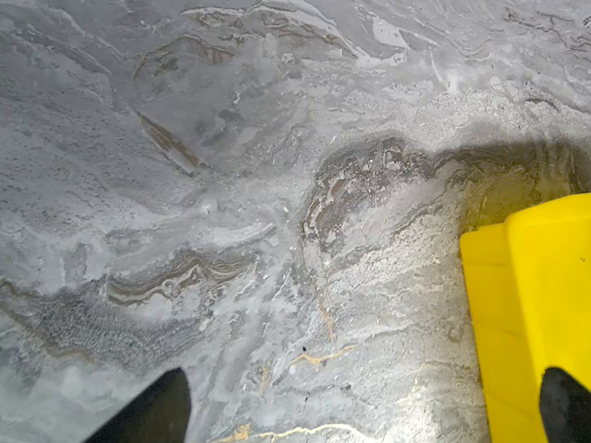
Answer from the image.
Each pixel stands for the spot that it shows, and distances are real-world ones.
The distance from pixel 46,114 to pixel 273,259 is 160 millimeters.
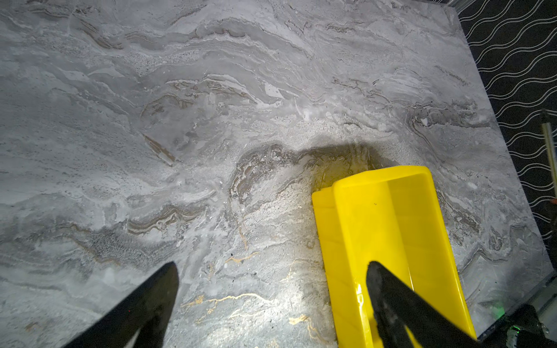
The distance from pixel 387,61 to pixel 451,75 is 220 millimeters.
